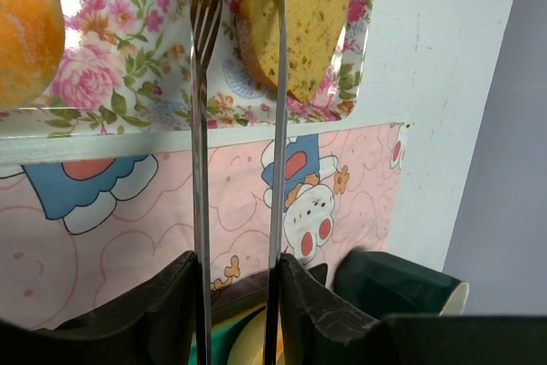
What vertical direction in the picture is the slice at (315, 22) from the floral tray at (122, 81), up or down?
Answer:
Up.
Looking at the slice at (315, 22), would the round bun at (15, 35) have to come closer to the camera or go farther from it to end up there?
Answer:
Farther.
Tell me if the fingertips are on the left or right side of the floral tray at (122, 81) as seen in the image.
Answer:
Right.
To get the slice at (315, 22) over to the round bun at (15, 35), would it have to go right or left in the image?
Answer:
Left.
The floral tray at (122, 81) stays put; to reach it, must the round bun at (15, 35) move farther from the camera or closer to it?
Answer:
Farther.
